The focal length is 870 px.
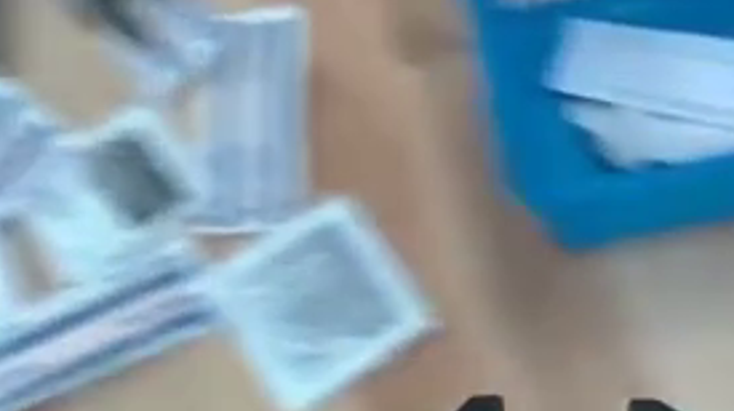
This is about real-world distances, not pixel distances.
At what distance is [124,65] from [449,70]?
11.8 centimetres

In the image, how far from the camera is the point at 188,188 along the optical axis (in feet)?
0.98

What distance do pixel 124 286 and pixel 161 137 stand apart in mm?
56

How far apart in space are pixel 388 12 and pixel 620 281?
0.435 feet

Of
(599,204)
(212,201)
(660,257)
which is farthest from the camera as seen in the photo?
(212,201)

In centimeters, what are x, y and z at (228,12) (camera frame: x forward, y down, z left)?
(33.4, -7.0, 4.9)

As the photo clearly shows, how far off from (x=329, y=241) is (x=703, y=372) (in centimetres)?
12.3

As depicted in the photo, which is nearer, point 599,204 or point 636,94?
point 599,204

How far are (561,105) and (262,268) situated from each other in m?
0.11

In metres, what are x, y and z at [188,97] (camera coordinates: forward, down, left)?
(0.318, -0.037, 0.061)

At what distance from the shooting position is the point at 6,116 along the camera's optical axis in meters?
0.32

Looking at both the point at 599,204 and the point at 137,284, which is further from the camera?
the point at 137,284

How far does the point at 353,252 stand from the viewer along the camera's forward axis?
0.28 metres

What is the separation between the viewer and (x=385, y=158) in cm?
29.3

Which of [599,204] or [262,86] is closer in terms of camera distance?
[599,204]

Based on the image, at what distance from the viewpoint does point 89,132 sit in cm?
31.7

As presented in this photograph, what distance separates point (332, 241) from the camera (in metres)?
0.28

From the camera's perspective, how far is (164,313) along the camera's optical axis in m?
0.28

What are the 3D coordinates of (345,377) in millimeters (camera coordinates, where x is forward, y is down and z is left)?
(259, 52, 6)

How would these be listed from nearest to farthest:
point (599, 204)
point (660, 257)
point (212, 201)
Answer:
1. point (599, 204)
2. point (660, 257)
3. point (212, 201)

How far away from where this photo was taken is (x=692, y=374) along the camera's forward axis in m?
0.24

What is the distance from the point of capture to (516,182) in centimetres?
22.3

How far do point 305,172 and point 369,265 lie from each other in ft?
0.14
